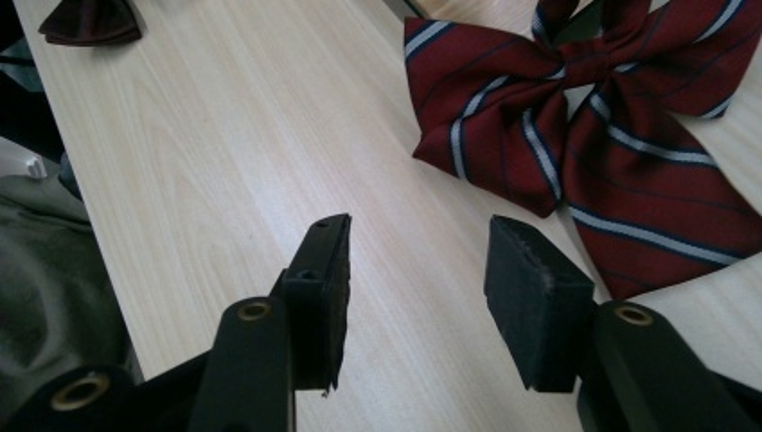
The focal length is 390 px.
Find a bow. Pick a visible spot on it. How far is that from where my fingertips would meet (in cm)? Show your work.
Where the fingertips would meet: pixel (411, 238), depth ≈ 11.2 cm
Bow: pixel (667, 224), depth ≈ 15.3 cm
Ahead = object depth - fingertip depth = 15.3 - 11.2 = 4.1 cm
Right of the fingertips ≈ 10.5 cm
Down from the fingertips ≈ -0.3 cm
Total distance = √(ahead² + right² + down²) = √(4.1² + 10.5² + (-0.3)²) = 11.3 cm
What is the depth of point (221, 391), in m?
0.051
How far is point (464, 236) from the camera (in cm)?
18.2
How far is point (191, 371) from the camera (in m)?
0.064
